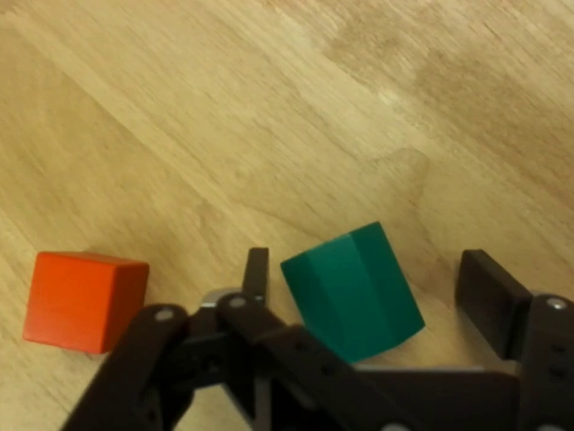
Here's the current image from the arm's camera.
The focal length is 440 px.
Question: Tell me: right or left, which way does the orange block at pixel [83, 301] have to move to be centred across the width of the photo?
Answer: Right

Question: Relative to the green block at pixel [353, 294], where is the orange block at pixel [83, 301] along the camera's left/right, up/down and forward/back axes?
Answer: 9.5cm to the left / 0.7cm down / 2.3cm forward

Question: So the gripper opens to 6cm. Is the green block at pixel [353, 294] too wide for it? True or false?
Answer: False

